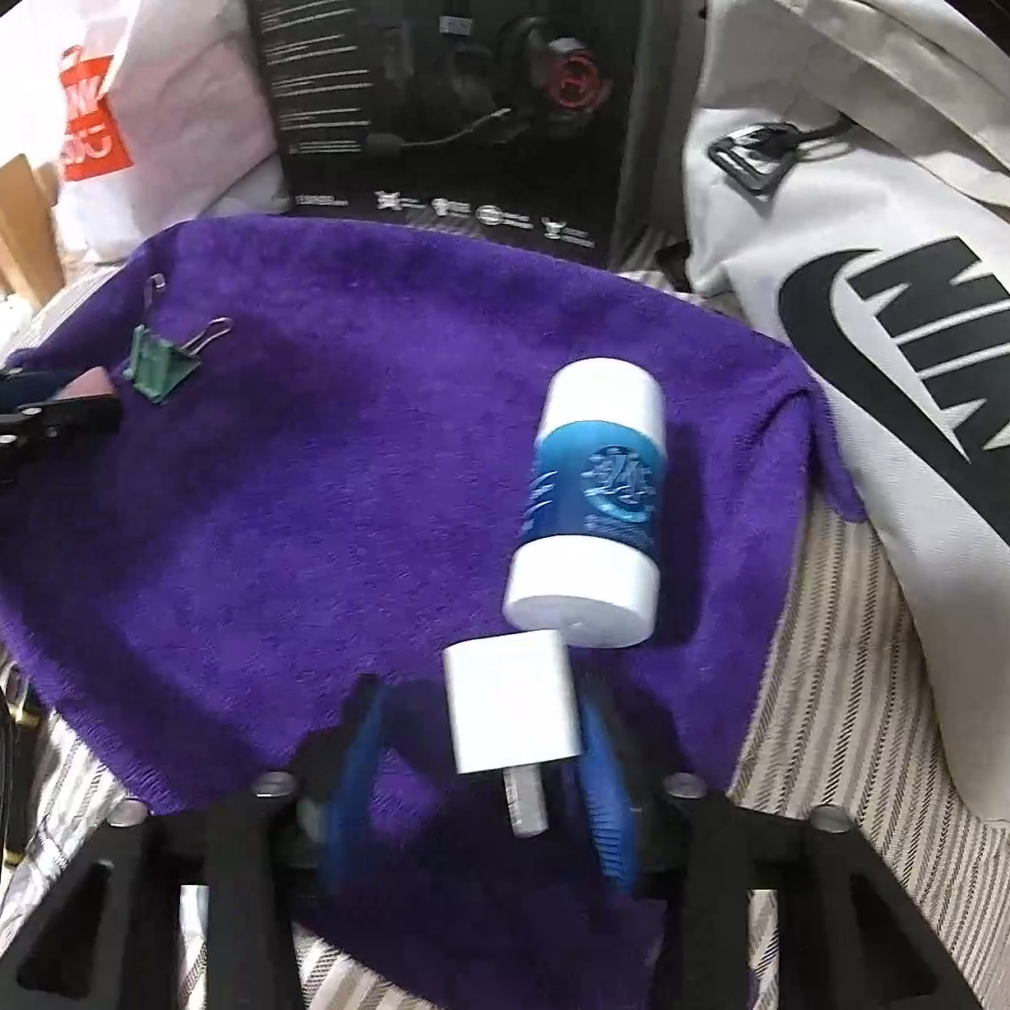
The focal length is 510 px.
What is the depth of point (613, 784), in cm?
7.7
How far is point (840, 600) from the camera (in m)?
0.14
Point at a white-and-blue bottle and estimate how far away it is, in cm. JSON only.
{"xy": [594, 501], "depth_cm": 11.2}
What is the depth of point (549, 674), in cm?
10.3
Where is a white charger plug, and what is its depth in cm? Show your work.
Location: (513, 712)
Endpoints: (453, 742), (577, 727)
Apparent size = √((577 − 453)² + (742 − 727)²) = 125 px
Real size ≈ 2.6 cm
Distance = focal length × real size / apparent size = 510 × 2.6 / 125 = 10.6 cm
